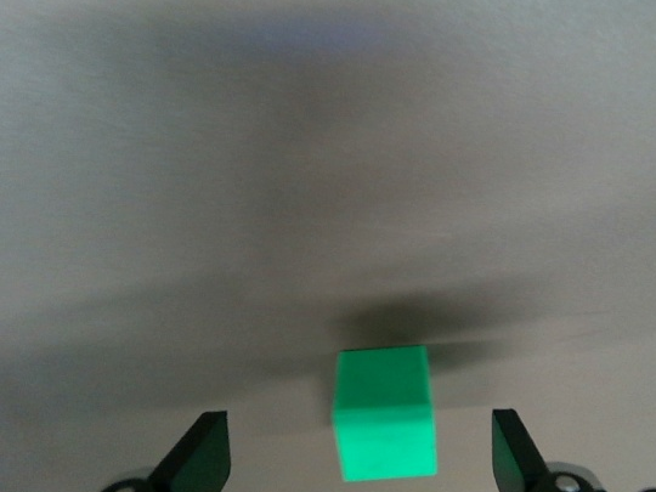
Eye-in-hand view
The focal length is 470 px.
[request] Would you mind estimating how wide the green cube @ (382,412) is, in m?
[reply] 0.036 meters
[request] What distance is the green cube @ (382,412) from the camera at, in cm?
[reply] I'd say 16.7 centimeters.
